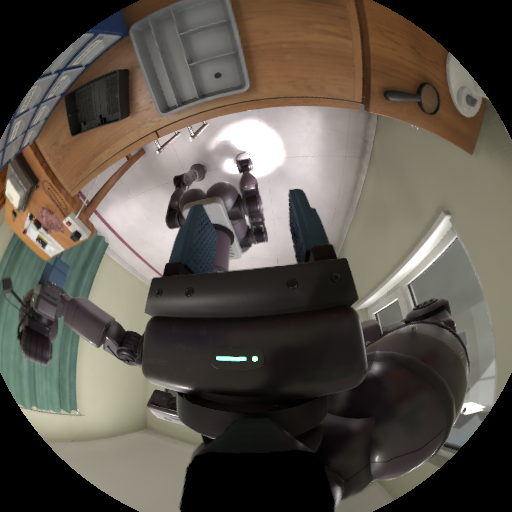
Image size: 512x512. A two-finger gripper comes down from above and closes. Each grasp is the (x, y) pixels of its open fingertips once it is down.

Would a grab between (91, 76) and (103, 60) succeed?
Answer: No

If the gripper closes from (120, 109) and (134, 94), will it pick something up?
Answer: Yes

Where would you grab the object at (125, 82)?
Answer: [[115, 83], [138, 89]]

